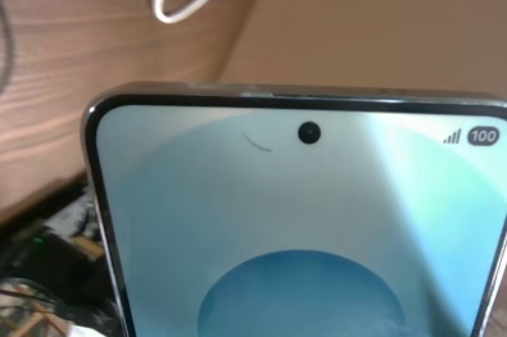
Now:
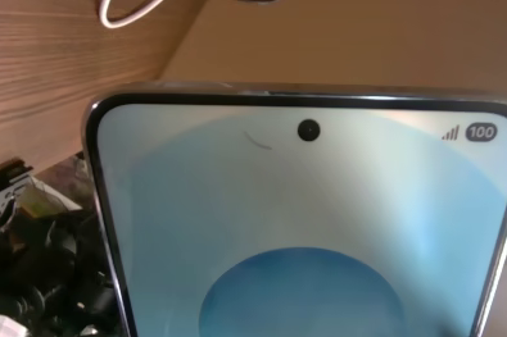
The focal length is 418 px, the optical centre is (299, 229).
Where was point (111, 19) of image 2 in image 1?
[166, 13]
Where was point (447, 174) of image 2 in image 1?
moved
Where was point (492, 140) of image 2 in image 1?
moved
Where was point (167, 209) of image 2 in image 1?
moved
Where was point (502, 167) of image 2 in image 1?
moved
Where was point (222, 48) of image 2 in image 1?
[285, 30]
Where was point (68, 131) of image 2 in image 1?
hidden
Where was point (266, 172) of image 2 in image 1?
moved
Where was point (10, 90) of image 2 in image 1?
[73, 101]
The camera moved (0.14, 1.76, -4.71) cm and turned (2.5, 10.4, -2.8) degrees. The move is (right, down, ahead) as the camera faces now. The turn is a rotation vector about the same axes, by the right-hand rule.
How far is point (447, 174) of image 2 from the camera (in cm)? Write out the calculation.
In image 1: it moved, so can't triangulate
Depth by eye ≈ 6.9 cm
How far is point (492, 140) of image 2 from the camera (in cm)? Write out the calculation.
In image 1: it moved, so can't triangulate
Depth by eye ≈ 6.6 cm
